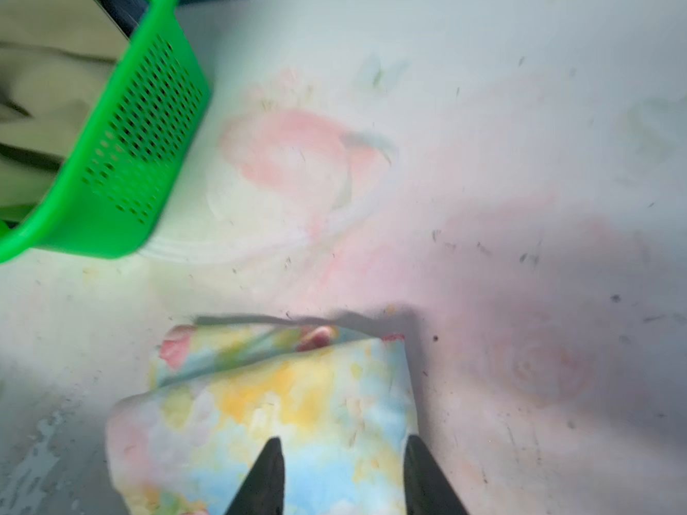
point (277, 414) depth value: 7 in.
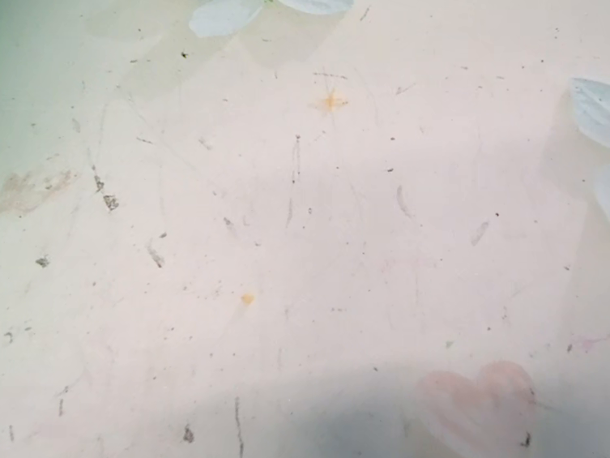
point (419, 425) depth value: 6 in.
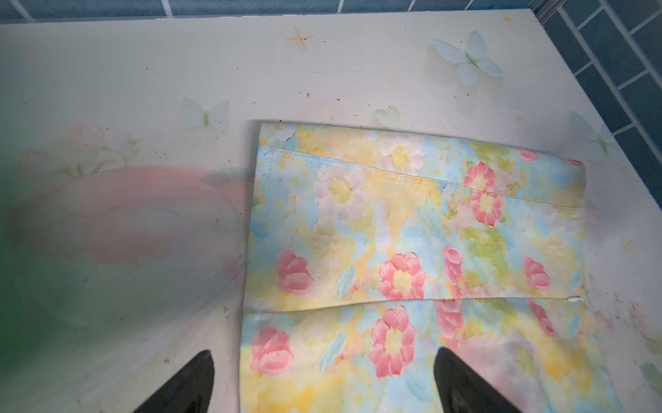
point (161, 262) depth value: 7 in.
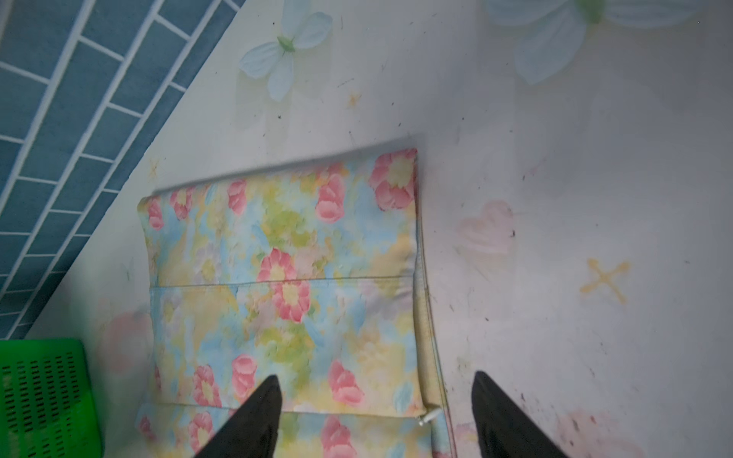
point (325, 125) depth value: 9 in.
